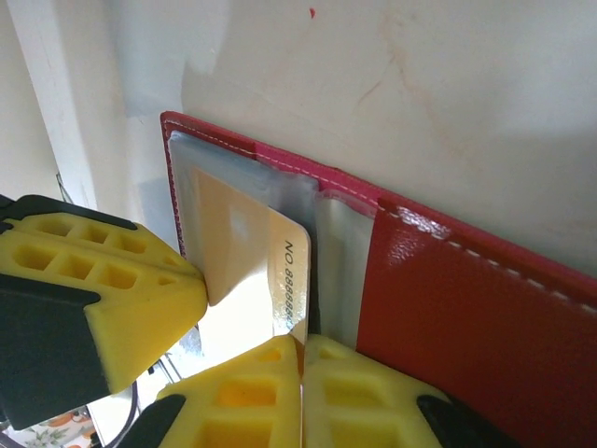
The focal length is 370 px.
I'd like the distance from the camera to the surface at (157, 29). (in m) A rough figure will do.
About 0.13 m.

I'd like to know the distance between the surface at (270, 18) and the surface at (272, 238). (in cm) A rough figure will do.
About 5 cm.

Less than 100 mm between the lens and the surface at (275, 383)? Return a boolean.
True

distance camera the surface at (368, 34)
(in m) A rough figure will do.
About 0.06 m.

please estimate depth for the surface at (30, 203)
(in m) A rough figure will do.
About 0.13 m.

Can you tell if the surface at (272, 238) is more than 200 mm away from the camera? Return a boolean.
False

